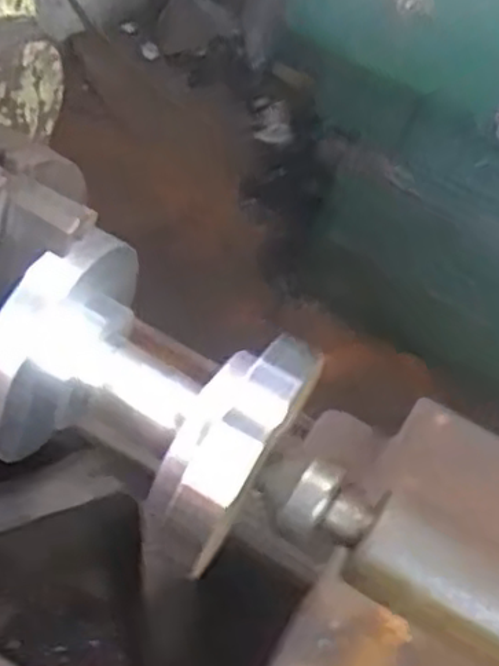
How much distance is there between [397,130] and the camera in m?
1.945

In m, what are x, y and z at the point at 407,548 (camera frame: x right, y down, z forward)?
(0.095, 0.132, 0.554)

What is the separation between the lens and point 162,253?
2.252 metres

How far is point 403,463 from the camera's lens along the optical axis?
838 mm

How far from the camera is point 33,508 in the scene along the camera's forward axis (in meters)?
0.883

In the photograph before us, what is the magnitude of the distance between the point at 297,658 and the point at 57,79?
529 mm

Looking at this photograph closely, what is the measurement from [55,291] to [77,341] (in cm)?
4.0

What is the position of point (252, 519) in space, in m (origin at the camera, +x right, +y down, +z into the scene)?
(0.001, 0.163, 0.778)

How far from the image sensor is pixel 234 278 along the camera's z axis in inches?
86.11

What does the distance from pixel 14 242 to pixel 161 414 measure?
14.7 cm

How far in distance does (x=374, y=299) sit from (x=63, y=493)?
1.354 m

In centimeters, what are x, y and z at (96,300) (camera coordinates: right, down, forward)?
(-10.2, -2.1, 58.7)

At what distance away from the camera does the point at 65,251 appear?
0.552m

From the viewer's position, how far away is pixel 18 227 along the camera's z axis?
0.551m

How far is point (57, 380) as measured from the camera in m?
0.585

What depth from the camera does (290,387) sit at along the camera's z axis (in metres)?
0.542
